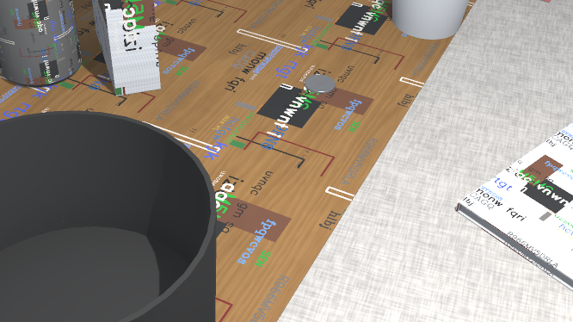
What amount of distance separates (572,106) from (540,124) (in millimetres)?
43

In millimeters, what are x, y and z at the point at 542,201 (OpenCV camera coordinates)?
(179, 28, 545)

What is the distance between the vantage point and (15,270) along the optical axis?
483 mm

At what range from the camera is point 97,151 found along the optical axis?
1.557ft

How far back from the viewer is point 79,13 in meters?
0.728

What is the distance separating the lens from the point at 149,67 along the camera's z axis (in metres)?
0.624

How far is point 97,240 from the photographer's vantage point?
505 millimetres

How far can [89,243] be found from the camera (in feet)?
1.651

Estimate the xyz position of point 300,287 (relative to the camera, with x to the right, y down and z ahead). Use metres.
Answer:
(0.009, 0.079, 0.489)

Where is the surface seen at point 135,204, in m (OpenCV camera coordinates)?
(-0.096, 0.028, 0.496)

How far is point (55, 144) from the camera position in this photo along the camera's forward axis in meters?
0.470

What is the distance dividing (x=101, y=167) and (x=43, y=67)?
0.178 metres

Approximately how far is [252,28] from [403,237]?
282 millimetres

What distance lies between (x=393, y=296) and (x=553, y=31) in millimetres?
378

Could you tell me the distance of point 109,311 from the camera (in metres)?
0.463

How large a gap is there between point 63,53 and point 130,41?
62mm

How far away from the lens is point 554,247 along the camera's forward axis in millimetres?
511
